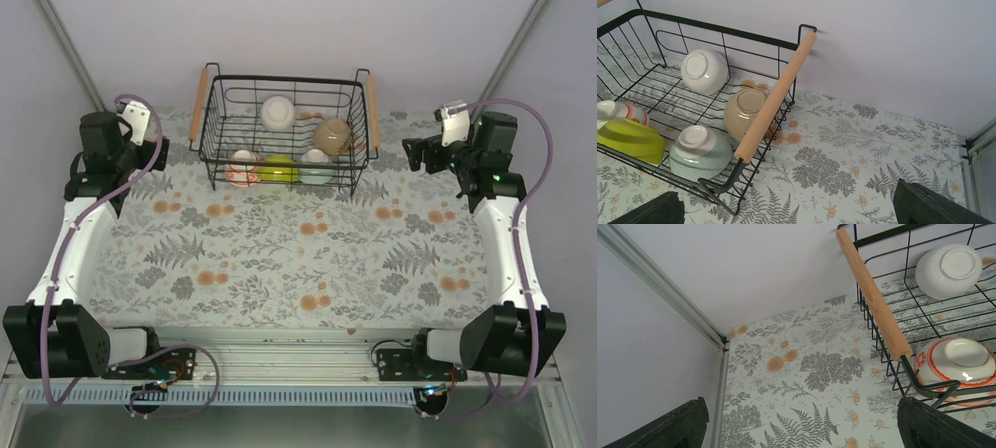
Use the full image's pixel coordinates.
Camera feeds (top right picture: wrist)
Would you say the tan bowl at <745, 114> is left or right of the gripper?
Answer: left
Tell me the along-axis distance from the gripper's tips to the tan bowl at <745, 114>. No need to be exact.
Answer: 298 millimetres
Suppose you drive the end effector forward by 200 millimetres. Would you still come up short of the mint bowl at <700, 153>? Write 1 for yes and 0 for no.
Answer: 1
Is the mint bowl at <700, 153> left or right of the gripper, and by how much? No need to be exact.
Answer: left: 149 millimetres
